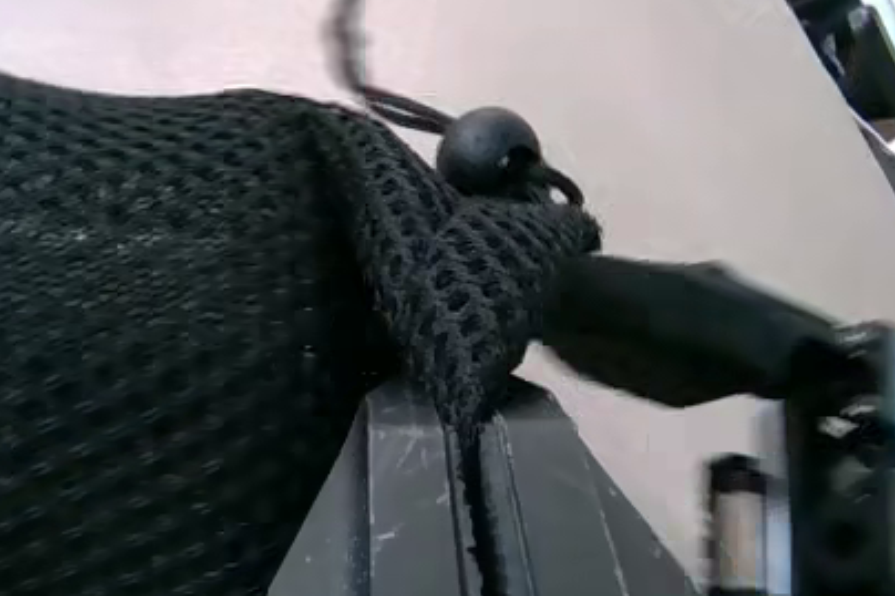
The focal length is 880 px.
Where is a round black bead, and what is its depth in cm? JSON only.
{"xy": [490, 140], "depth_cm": 11.0}
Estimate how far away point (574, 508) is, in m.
0.066
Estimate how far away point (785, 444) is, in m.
0.163
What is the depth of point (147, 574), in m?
0.089
